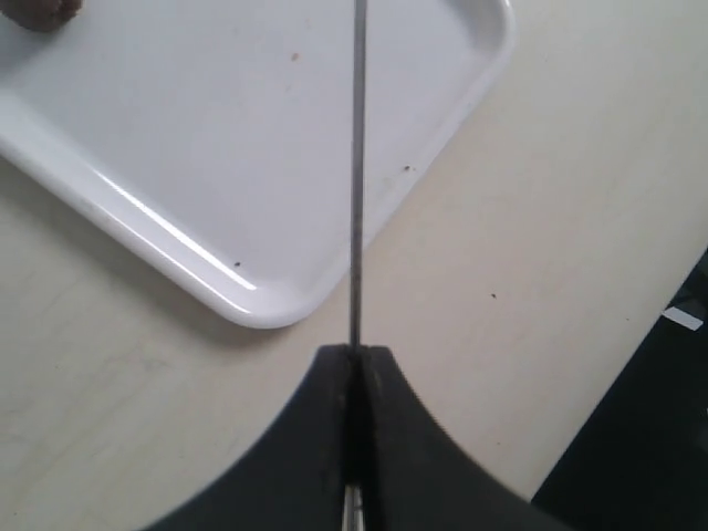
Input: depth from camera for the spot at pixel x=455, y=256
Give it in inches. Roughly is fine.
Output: That's 10 in.
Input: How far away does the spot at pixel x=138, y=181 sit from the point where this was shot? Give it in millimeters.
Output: It's about 219 mm away.
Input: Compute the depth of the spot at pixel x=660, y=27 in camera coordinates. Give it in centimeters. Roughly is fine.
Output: It's roughly 29 cm from the lens.
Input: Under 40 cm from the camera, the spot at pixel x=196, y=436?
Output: yes
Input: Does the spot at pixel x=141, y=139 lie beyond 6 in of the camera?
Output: yes
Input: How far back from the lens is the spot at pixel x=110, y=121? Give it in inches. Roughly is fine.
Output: It's roughly 8 in from the lens.
